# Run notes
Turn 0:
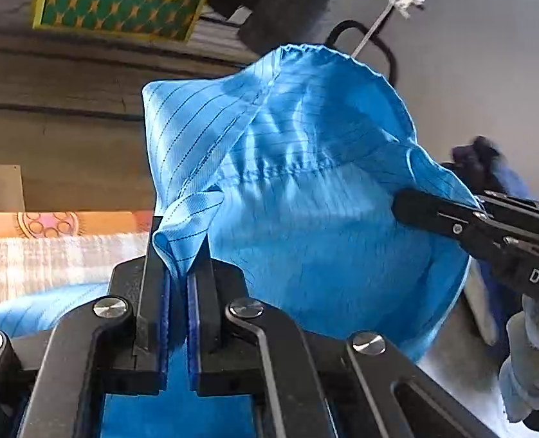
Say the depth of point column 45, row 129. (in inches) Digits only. 29.6
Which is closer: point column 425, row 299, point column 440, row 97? point column 425, row 299
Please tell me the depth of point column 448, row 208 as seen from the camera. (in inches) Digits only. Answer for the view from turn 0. 6.7
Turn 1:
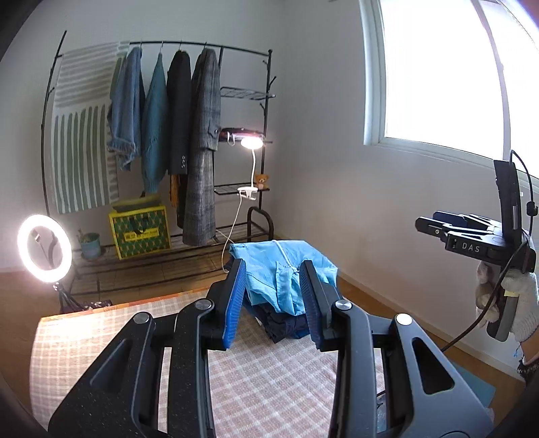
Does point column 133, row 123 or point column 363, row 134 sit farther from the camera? point column 363, row 134
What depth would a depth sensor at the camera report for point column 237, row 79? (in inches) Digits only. 43.2
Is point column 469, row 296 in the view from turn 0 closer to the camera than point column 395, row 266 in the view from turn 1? yep
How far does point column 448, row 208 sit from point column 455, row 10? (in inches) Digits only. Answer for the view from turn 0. 56.4
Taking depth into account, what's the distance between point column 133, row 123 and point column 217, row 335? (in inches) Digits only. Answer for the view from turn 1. 34.9
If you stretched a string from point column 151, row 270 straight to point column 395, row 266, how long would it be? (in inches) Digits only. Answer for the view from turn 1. 61.3
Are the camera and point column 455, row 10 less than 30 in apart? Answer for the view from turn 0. nope
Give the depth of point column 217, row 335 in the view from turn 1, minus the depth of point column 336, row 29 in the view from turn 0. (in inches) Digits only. -45.3
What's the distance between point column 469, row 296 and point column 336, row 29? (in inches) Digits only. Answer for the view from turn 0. 40.6
